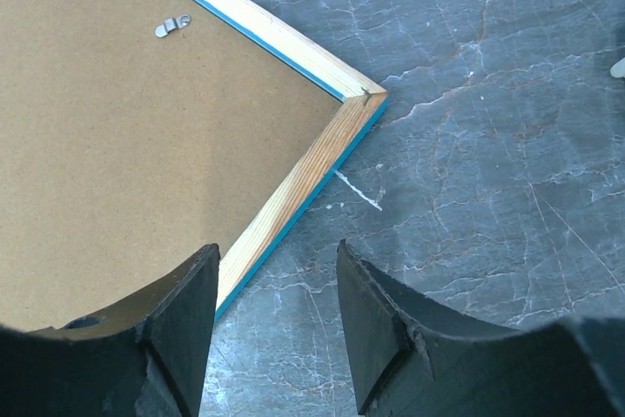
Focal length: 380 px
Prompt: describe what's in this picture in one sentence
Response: a black two-fingered gripper is near the corner of a wooden frame with blue edges and a brown board backing, lying face down on a dark grey marble-look surface.

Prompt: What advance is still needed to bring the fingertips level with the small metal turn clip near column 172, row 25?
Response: About 15.4 cm.

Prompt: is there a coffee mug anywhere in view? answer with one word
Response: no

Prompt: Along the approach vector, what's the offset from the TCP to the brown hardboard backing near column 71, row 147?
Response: About 10.1 cm.

